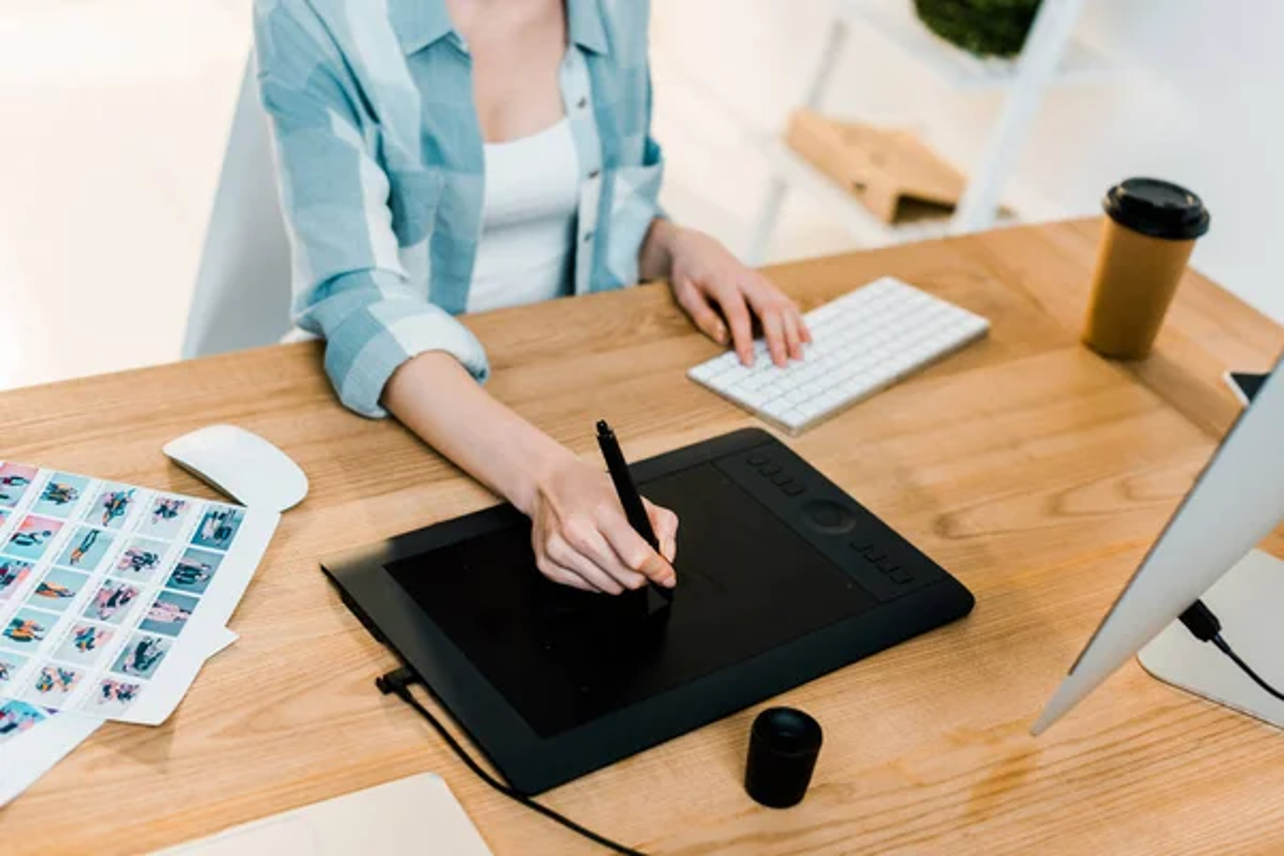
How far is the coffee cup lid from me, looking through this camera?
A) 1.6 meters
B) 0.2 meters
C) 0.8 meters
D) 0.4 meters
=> A
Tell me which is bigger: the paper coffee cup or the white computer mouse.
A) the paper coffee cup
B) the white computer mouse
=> A
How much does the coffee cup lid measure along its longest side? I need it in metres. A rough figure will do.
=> 0.1 meters
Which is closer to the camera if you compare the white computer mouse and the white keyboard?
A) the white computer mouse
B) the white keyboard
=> A
